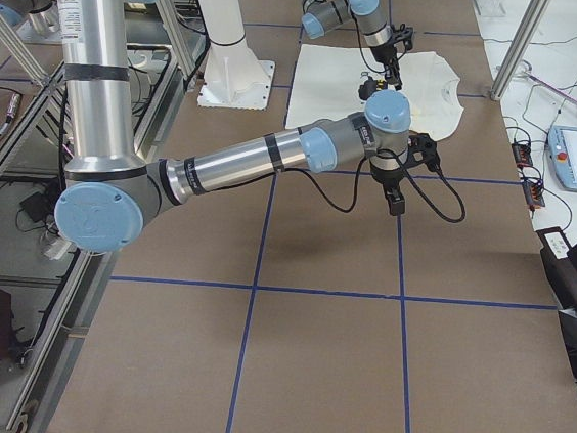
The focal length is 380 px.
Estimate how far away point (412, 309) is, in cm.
98.8
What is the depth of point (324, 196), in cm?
119.2
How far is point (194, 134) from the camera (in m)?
1.34
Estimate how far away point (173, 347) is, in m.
0.94
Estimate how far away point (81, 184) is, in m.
0.56
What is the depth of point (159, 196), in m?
0.69
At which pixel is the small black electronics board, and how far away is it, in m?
(522, 152), 1.375 m
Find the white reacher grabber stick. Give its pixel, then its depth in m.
(525, 69), 1.708 m
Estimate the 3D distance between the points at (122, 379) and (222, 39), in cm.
101.1
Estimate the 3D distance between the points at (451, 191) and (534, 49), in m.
1.06
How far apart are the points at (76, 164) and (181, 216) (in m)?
0.60
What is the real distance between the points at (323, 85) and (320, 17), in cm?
36.5
